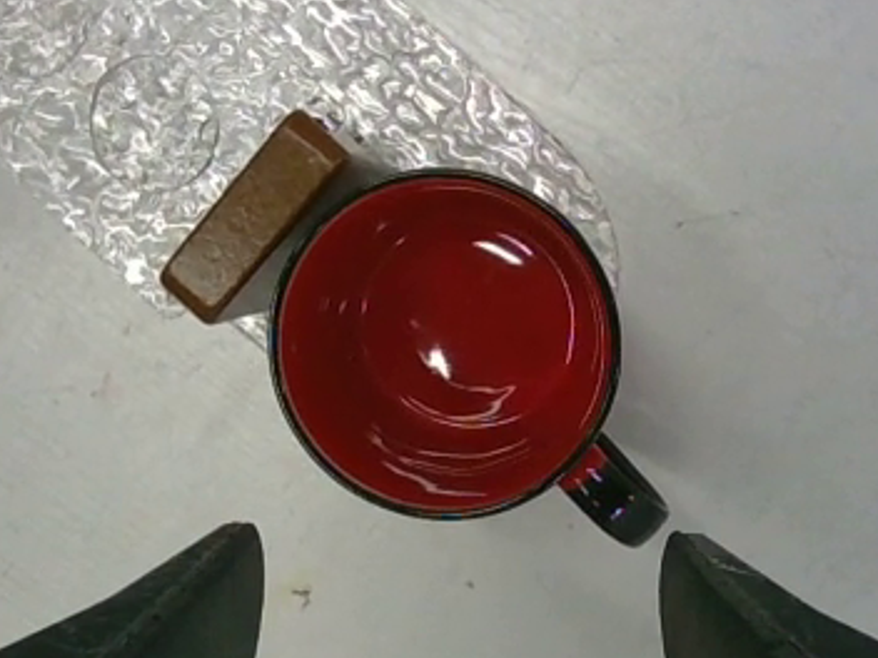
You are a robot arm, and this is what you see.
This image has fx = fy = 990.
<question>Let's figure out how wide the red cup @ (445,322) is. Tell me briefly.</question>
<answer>About 87mm, judging by the image.</answer>
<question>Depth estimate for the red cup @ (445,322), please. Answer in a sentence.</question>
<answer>That's 325mm.</answer>
